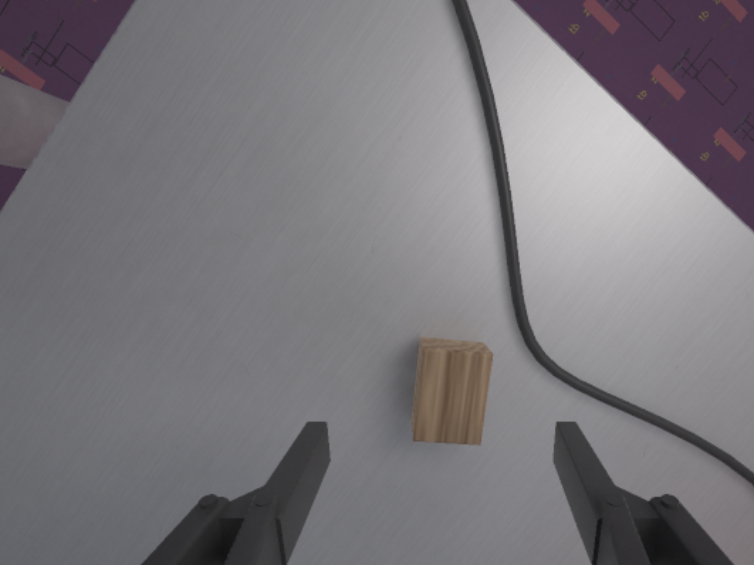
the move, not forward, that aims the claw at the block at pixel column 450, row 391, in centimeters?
Right by 0.4 cm, up by 0.3 cm.
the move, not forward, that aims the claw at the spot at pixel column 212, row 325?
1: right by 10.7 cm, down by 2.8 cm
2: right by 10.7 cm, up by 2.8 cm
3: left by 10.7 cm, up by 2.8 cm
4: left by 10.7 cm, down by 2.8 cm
3
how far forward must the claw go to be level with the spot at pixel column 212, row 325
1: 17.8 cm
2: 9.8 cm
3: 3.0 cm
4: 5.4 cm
4
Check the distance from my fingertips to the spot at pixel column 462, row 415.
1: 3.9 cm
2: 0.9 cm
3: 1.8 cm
1
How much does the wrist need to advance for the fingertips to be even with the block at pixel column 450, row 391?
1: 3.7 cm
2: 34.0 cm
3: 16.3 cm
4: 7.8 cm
1
